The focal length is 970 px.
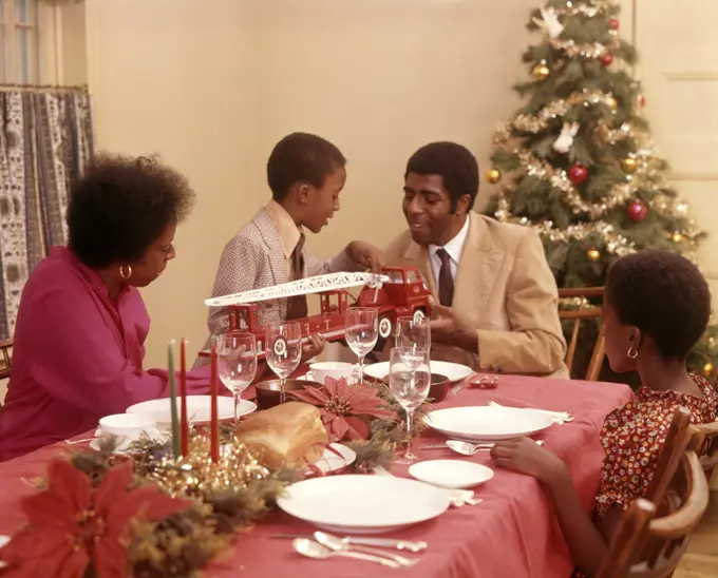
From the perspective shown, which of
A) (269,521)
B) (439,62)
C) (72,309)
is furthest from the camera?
(439,62)

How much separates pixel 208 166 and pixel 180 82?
469mm

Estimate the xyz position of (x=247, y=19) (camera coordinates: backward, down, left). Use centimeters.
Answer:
(-534, -149, 61)

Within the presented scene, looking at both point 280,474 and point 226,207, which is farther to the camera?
point 226,207

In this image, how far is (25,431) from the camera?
2.23 metres

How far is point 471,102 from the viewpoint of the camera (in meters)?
5.12

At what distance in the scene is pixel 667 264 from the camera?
1.97 meters

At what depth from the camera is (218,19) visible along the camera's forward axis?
5.09 meters

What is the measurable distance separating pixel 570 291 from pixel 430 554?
245 cm

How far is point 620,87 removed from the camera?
4.34 m

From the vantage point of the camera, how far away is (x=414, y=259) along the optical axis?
3.29 metres

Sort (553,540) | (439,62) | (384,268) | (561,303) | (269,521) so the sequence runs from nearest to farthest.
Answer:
(269,521) → (553,540) → (384,268) → (561,303) → (439,62)

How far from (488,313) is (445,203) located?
389 millimetres

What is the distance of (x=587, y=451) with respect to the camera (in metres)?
2.10

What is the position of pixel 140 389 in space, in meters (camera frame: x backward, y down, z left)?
(-2.17, 0.23, 0.49)

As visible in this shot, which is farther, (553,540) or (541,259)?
(541,259)

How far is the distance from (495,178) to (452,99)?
2.67 ft

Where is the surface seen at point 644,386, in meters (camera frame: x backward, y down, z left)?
(-1.98, 0.20, -0.59)

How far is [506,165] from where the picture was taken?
4461mm

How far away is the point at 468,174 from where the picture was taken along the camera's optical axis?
10.5ft

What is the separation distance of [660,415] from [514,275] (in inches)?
54.5

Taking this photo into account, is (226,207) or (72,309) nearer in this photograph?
(72,309)

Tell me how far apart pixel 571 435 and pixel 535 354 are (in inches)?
39.4
